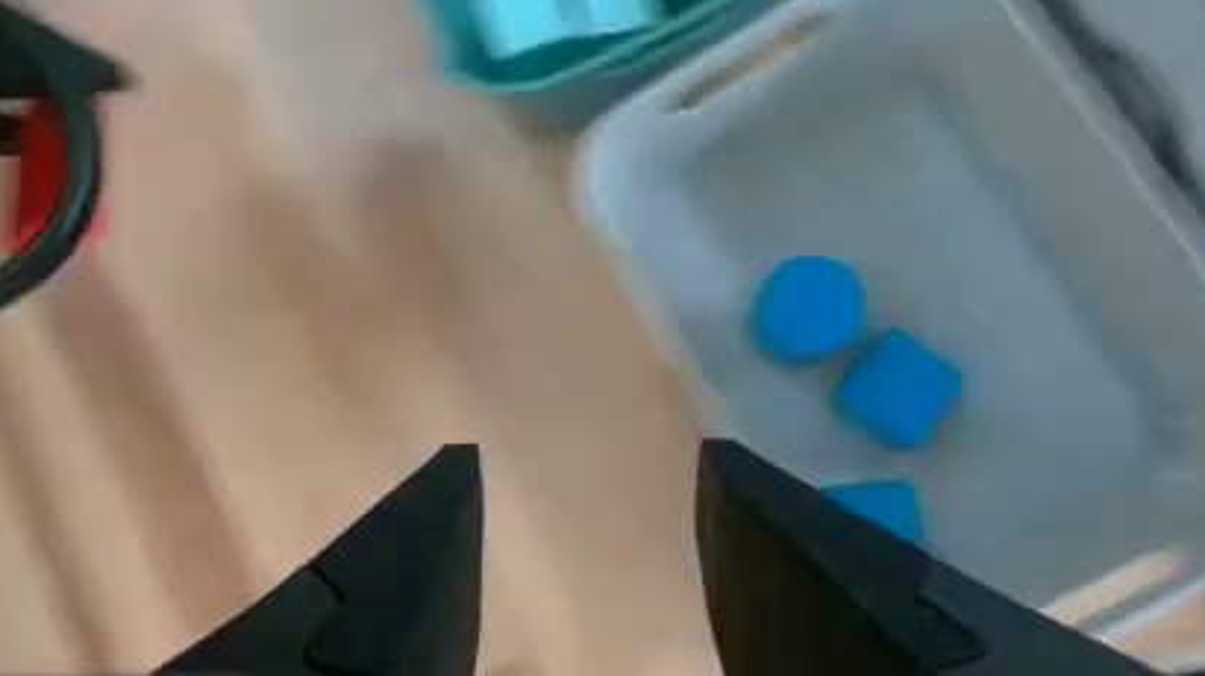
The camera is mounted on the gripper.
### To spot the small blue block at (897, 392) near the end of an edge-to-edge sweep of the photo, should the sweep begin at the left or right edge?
left

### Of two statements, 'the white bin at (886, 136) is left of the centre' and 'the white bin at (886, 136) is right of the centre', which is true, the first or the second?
the second

